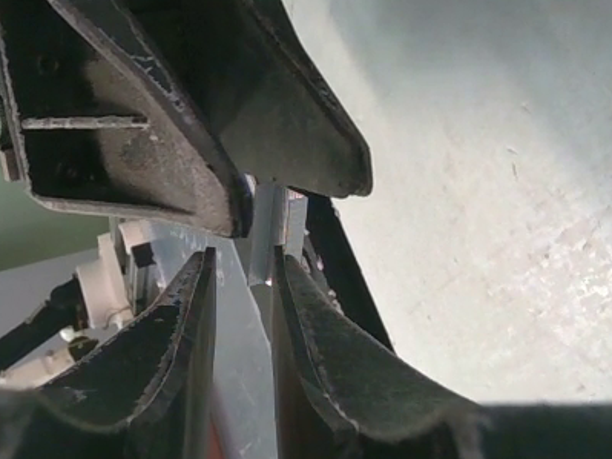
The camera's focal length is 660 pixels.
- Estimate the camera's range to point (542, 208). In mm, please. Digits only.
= 169
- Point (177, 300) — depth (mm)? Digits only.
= 106
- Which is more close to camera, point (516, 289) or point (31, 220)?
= point (516, 289)
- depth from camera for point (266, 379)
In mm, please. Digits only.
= 455
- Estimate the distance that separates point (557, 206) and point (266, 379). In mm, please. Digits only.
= 322
